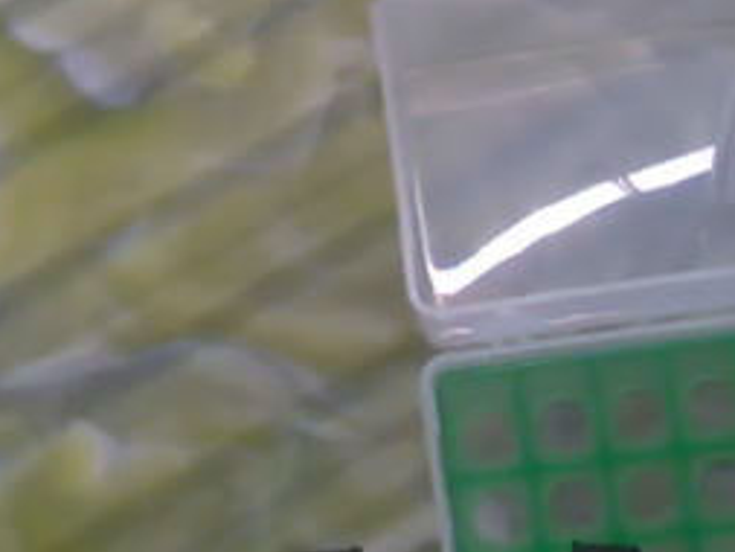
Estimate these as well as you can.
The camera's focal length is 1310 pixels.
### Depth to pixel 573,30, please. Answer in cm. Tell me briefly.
Pixel 573,30 sits about 41.9 cm away.

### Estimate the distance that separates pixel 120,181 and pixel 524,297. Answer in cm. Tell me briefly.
Somewhere around 13.5 cm.

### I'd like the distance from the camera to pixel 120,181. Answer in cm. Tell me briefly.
Roughly 42.9 cm.

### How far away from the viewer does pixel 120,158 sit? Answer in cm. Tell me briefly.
It's 42.9 cm away.

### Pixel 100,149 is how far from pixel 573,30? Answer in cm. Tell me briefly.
Around 15.7 cm, point to point.

